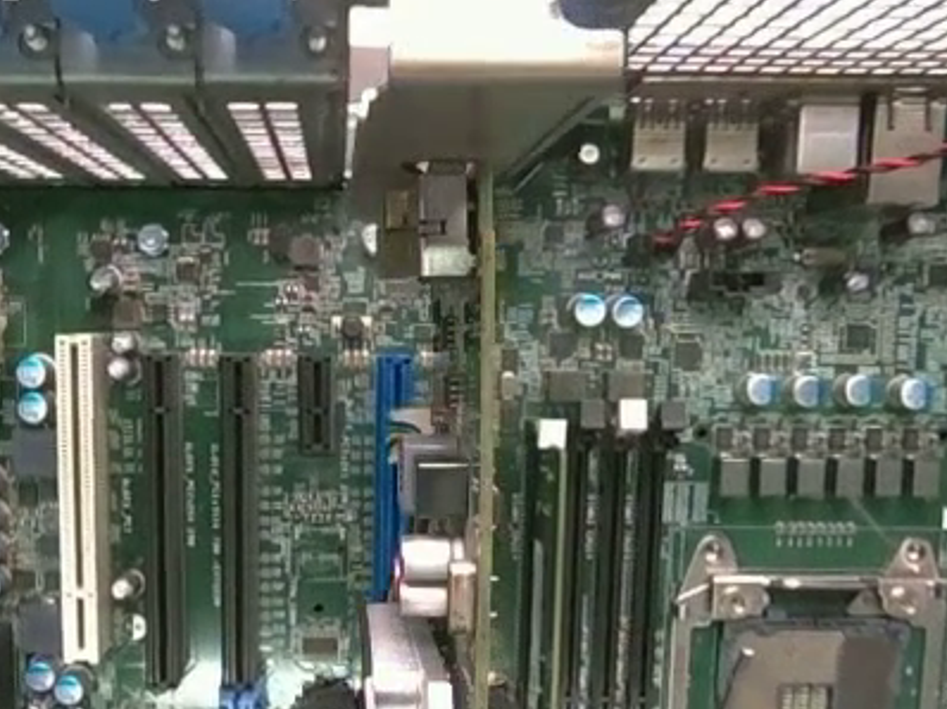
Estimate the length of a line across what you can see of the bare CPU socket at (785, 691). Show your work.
Actual size ≈ 7.7 cm
Opposite edges: (665, 690), (938, 693)
Size in pixels = √((938 − 665)² + (693 − 690)²) = 273 px
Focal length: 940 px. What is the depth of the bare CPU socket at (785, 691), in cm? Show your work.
Distance from the camera = focal length × actual size ÷ size in pixels = 940 × 7.7 ÷ 273 = 26.5 cm
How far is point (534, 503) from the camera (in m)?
0.25
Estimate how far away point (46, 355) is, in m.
0.25
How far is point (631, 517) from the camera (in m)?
0.25
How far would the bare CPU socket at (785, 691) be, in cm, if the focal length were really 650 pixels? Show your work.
Distance from the camera = focal length × actual size ÷ size in pixels = 650 × 7.7 ÷ 273 = 18.3 cm
